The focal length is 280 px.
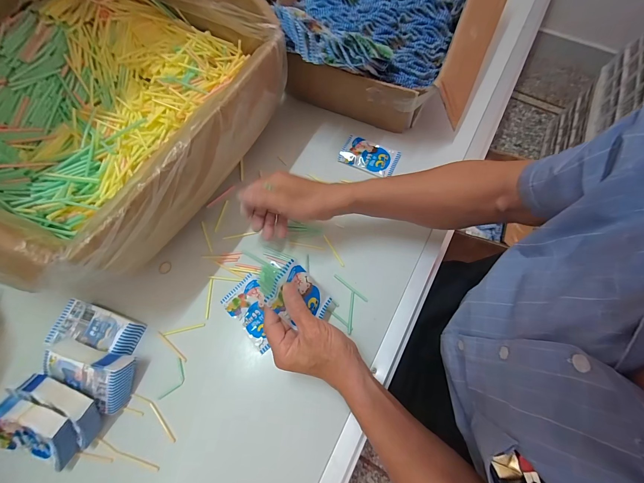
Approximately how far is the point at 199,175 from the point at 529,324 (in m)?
0.40

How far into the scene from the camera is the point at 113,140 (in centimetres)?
38.8

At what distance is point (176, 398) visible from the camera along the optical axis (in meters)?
0.42

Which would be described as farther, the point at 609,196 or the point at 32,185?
the point at 32,185

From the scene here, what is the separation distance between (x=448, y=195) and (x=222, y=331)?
0.43m

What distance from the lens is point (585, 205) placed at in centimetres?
22.9

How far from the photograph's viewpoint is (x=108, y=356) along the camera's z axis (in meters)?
0.37

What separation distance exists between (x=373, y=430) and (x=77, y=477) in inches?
14.88

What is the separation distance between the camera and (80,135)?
385mm

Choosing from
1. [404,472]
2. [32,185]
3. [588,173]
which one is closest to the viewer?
[588,173]

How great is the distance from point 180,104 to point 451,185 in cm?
38.8

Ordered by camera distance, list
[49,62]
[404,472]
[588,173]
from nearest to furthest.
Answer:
1. [588,173]
2. [404,472]
3. [49,62]

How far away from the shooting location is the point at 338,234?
0.47 m

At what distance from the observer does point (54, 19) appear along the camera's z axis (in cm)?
40.5

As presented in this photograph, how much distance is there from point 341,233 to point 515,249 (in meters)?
0.24

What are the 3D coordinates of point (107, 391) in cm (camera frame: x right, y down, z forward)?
(-27.5, 19.1, 36.2)

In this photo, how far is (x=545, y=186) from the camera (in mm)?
286

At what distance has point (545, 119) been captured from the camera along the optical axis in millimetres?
1539

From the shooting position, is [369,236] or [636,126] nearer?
[636,126]

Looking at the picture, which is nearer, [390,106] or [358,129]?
[390,106]

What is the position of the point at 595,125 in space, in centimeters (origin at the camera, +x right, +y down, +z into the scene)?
(100.2, -42.6, 103.9)

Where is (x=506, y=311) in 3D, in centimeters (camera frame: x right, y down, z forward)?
(19.4, 7.4, 29.6)

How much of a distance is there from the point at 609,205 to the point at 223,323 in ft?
1.72
